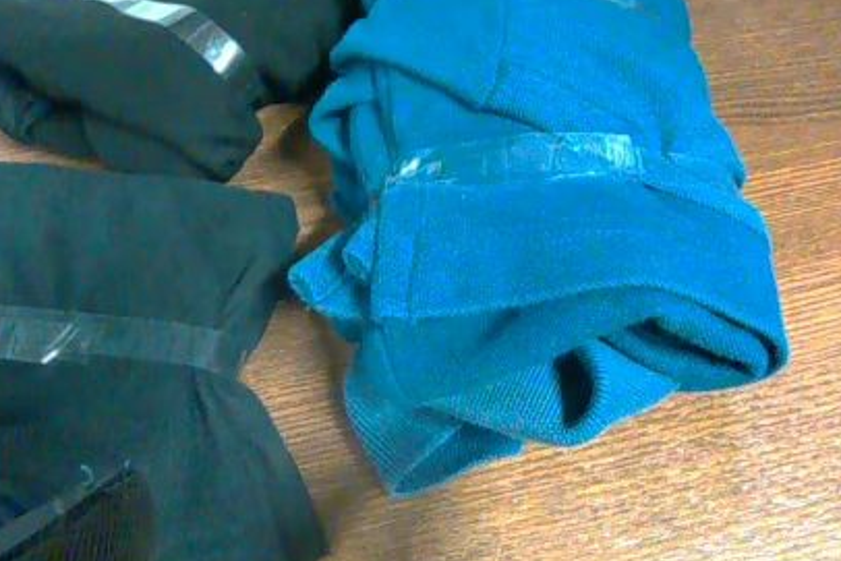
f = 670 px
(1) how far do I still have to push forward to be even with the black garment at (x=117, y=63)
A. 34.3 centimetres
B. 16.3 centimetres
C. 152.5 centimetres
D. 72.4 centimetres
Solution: B. 16.3 centimetres
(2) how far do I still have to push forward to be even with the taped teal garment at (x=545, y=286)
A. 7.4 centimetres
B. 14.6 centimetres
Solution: A. 7.4 centimetres
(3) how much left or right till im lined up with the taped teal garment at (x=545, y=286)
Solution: right: 1.7 centimetres
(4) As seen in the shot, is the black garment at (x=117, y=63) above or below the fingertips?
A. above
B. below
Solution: A. above
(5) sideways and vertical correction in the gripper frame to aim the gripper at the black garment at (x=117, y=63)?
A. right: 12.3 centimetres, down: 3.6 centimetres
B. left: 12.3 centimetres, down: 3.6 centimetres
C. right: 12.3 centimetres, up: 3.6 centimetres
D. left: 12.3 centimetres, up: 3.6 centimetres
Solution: D. left: 12.3 centimetres, up: 3.6 centimetres
